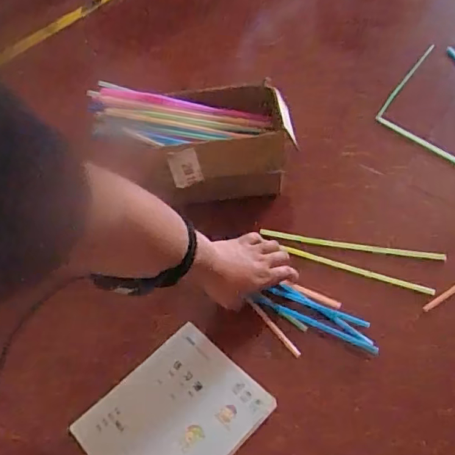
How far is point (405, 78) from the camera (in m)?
0.905
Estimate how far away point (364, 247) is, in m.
0.679
